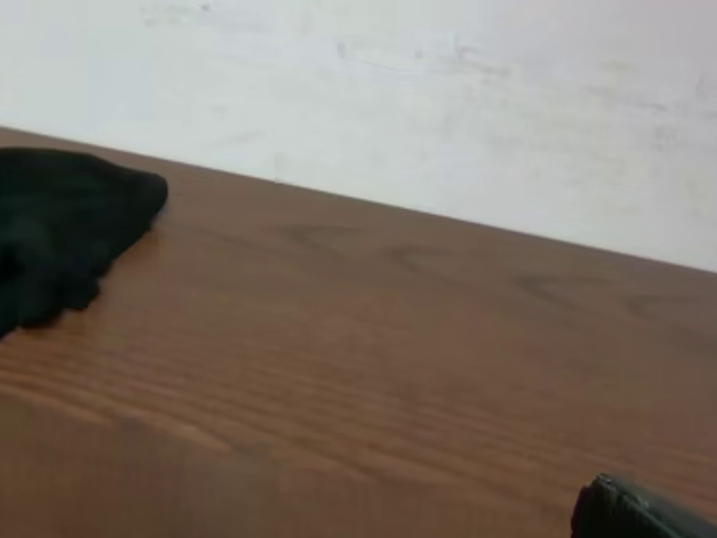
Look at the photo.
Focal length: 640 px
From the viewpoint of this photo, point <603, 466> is 37.8 cm away.
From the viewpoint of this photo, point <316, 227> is 55.5 cm away.
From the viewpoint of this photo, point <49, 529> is 25.1 cm away.
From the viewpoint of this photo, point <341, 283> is 48.3 cm away.
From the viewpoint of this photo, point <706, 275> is 65.6 cm away.
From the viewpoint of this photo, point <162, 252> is 46.2 cm away.
